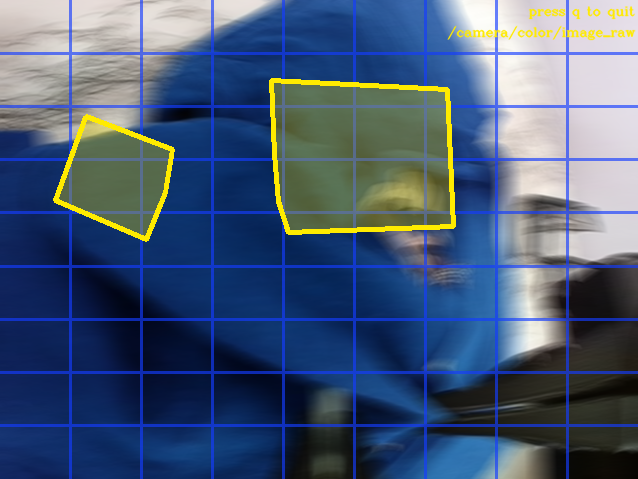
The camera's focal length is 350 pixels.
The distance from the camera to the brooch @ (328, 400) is 8.8 cm.
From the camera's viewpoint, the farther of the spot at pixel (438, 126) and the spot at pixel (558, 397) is the spot at pixel (438, 126).
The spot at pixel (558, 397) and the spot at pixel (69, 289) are 17.0 cm apart.
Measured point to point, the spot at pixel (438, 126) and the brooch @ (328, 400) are 23.6 cm apart.
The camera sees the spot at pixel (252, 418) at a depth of 13.4 cm.
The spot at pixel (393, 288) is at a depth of 9.7 cm.
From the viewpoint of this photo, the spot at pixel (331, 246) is 9.6 cm away.
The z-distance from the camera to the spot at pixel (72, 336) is 10.2 cm.
